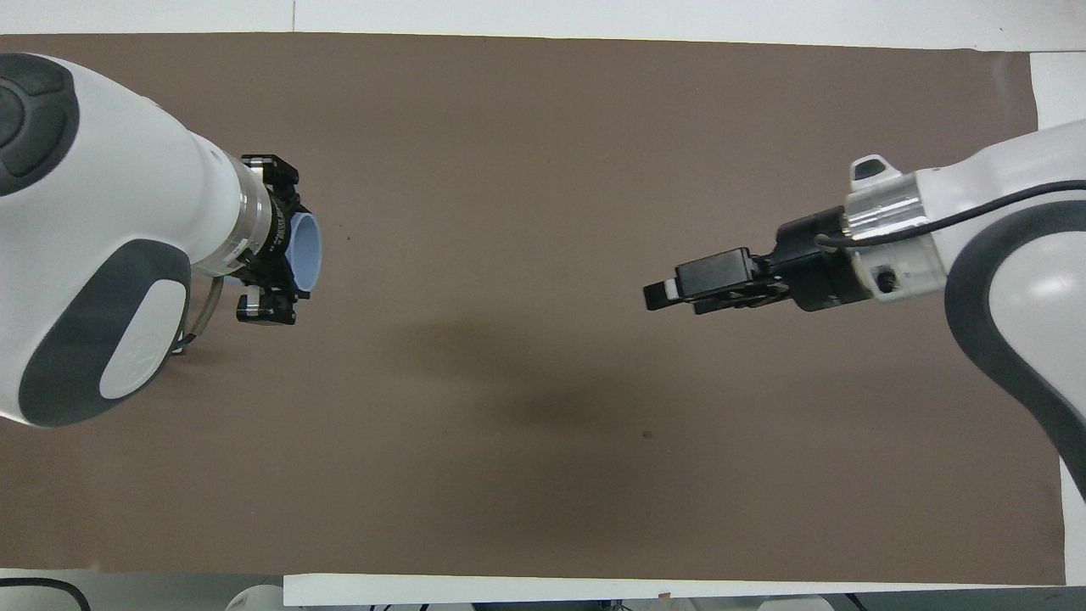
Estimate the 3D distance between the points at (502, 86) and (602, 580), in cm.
74.1
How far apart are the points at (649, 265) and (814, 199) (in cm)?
27.3
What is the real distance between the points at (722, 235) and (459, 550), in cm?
59.7
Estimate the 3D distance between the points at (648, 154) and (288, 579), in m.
0.807
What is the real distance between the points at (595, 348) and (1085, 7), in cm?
92.3
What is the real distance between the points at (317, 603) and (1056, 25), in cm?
140.0
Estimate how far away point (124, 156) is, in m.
0.271
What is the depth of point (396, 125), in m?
0.879
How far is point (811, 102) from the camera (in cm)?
88.2
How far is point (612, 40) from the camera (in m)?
0.885
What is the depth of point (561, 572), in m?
0.817
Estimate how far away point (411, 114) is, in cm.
87.9
